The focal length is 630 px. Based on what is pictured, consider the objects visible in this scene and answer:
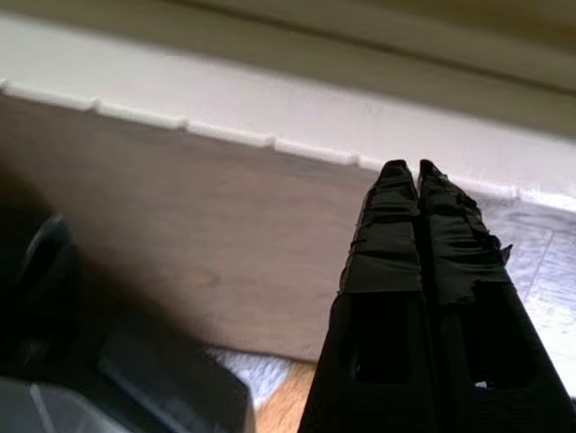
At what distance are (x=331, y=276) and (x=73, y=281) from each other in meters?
0.252

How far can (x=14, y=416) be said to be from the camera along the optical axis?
1.440ft

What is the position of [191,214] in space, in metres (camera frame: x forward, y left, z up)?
(0.642, 0.094, 0.002)

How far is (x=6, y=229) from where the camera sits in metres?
0.592

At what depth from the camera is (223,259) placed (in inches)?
26.00

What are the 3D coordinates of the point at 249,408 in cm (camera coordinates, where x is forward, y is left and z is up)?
(62.7, 3.6, -19.0)

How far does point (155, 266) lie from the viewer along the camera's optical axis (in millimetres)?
671

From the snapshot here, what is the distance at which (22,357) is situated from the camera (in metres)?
0.444

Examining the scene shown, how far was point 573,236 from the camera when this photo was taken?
2.033ft

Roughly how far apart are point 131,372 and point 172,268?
21.1 cm

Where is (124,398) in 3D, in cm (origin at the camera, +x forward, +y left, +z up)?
(45.4, 11.3, -12.8)

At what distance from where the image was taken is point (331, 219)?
2.067 feet

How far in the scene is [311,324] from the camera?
68.8 cm

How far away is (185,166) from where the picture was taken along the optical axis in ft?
2.030
